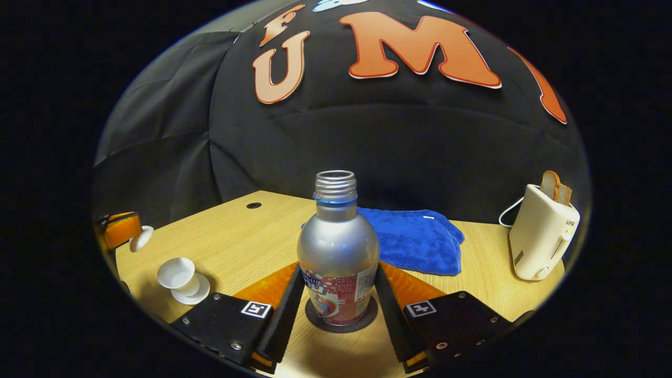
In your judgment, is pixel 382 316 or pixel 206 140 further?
pixel 206 140

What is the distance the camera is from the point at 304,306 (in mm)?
170

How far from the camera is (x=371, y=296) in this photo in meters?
0.182

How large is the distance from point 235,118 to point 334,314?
0.800 meters

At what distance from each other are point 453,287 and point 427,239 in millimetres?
123

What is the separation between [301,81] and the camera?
1.202ft

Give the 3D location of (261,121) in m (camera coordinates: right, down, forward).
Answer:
(-0.268, -0.288, 0.500)

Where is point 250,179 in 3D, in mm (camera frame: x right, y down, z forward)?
(-378, -67, 657)

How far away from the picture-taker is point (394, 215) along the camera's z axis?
0.374 metres

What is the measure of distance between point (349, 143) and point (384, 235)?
0.252 meters

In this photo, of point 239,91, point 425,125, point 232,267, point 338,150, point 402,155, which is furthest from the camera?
point 239,91

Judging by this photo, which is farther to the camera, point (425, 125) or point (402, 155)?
point (402, 155)

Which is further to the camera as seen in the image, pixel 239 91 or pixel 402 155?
pixel 239 91

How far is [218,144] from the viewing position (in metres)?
0.688

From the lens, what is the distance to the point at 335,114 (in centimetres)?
37.2

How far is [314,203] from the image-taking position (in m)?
0.504

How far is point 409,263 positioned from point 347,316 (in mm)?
160

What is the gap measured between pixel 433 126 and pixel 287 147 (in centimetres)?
40.8

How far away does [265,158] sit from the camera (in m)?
0.558

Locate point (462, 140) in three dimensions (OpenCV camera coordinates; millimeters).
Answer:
(257, -124, 258)

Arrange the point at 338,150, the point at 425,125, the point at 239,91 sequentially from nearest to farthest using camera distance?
the point at 425,125, the point at 338,150, the point at 239,91

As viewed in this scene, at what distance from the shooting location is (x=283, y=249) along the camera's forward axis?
0.296 meters

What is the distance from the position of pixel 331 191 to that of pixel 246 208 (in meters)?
0.504
